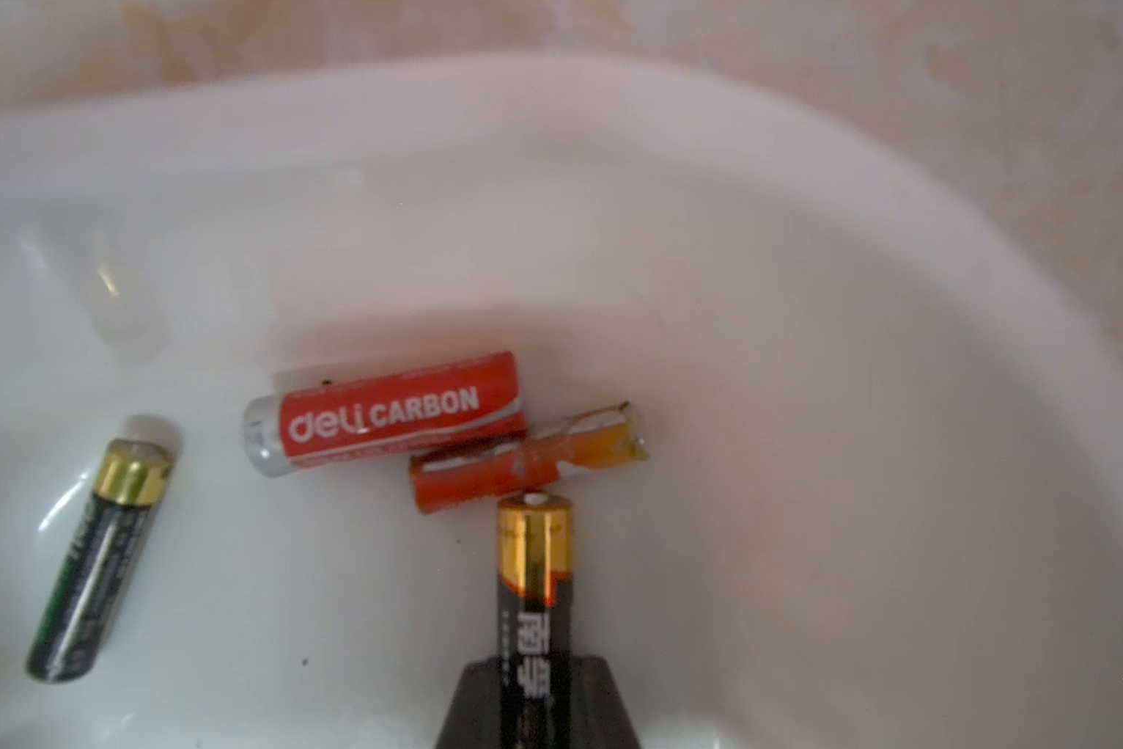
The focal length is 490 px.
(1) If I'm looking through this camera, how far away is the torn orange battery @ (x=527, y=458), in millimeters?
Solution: approximately 90 millimeters
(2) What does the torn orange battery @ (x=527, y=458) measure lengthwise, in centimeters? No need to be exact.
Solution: approximately 4 centimeters
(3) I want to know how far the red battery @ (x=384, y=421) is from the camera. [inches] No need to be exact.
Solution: approximately 3 inches
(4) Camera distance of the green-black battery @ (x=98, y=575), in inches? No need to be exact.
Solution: approximately 4 inches
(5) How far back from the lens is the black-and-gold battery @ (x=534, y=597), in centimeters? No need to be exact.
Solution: approximately 9 centimeters
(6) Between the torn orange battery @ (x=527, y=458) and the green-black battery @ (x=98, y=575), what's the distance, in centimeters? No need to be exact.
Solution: approximately 8 centimeters
